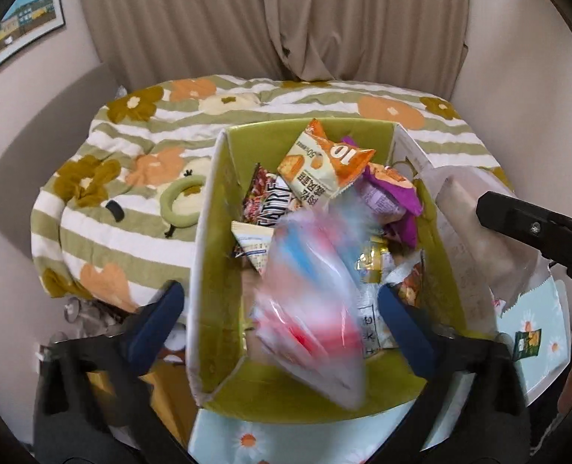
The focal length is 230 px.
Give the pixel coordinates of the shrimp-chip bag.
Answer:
(311, 299)

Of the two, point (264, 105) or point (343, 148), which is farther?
point (264, 105)

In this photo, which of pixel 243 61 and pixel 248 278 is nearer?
pixel 248 278

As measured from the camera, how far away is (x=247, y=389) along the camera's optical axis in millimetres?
155

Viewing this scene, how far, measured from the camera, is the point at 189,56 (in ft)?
2.967

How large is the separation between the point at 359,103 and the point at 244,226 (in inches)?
33.09

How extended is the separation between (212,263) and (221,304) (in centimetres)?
4.1

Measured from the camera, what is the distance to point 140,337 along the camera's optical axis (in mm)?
65

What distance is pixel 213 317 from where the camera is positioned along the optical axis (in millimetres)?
177

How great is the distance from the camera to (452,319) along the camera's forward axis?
18.4 centimetres

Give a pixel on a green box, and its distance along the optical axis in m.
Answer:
(222, 199), 0.242 m

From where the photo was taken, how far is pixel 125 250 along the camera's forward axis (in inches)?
21.09

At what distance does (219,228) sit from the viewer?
8.79 inches

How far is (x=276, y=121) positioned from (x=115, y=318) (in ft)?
3.730

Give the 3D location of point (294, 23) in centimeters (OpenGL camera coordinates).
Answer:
(4.6, 93.7, -71.4)

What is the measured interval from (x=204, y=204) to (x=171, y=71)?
1303 millimetres

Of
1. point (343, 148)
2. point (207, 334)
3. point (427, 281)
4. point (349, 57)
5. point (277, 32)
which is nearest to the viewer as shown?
point (207, 334)

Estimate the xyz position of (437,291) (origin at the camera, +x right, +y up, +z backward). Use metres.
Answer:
(0.176, -0.071, -0.219)

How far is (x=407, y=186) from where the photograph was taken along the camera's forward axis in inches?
8.26
